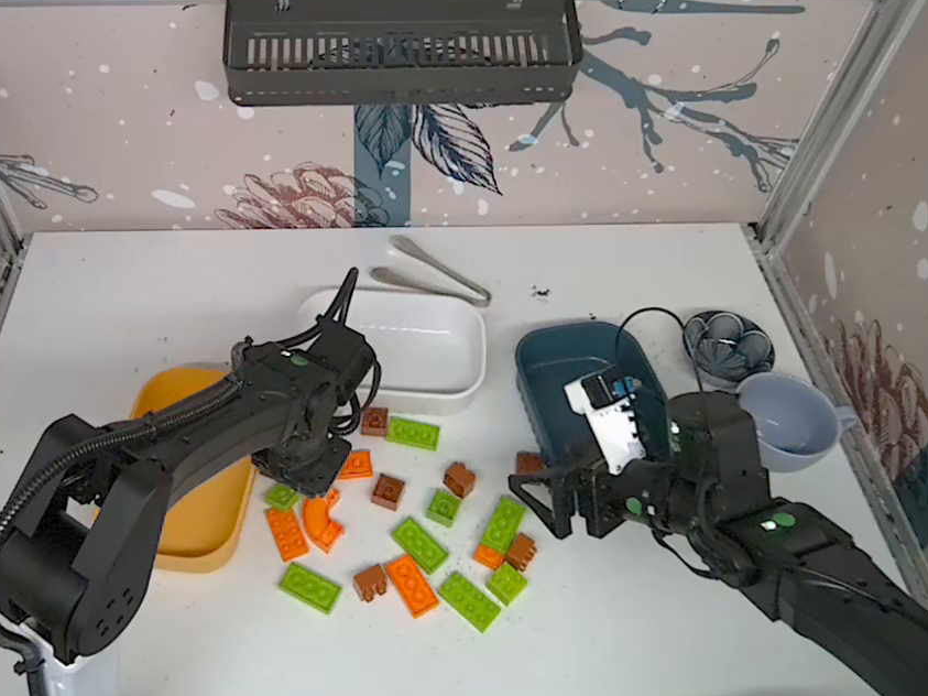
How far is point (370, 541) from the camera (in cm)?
92.3
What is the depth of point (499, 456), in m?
0.996
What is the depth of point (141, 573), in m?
0.523
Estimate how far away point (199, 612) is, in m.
0.872
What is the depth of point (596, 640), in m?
0.853
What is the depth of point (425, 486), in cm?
97.0
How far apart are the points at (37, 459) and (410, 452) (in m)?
0.569
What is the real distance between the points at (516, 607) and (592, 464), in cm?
23.4
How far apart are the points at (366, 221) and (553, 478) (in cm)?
65.3
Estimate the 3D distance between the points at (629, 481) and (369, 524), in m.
0.328
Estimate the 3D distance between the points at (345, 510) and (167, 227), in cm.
57.2
